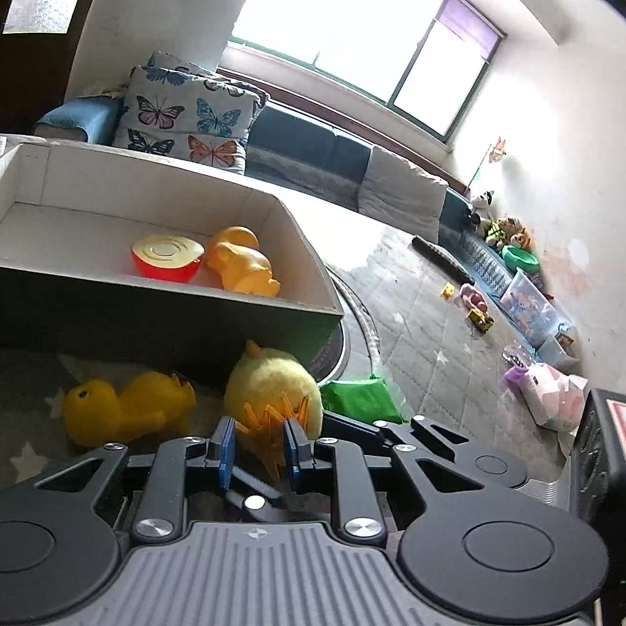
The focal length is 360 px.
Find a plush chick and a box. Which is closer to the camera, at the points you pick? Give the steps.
Plush chick: at (272, 385), depth ≈ 16.6 cm
Box: at (121, 312), depth ≈ 18.7 cm
Comparison: 16.6 < 18.7
Closer: plush chick
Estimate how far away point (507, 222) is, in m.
1.89
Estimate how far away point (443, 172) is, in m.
2.20
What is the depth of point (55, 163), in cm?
26.8
